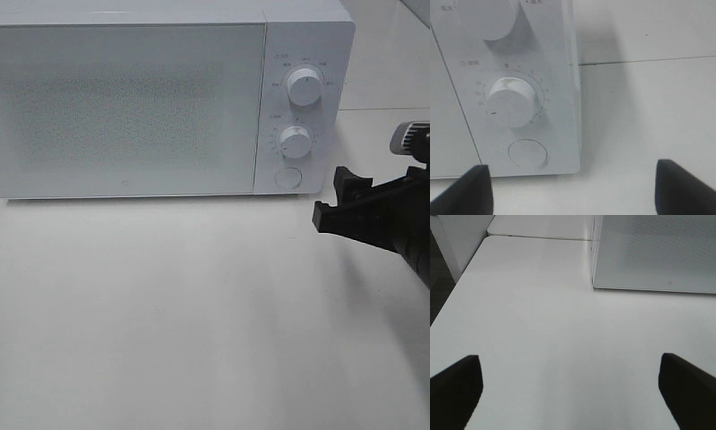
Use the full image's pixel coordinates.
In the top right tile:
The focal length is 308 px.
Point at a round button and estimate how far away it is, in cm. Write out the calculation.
Position in the image: (527, 152)
Endpoints: (508, 154), (547, 154)
Size in pixels = 547 - 508 = 39 px
Real size ~ 3.6 cm
Distance = focal length * real size / size in pixels = 308 * 3.6 / 39 = 28.4 cm
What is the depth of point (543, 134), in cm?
26.8
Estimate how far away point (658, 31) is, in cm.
62.8
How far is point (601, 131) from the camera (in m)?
0.375
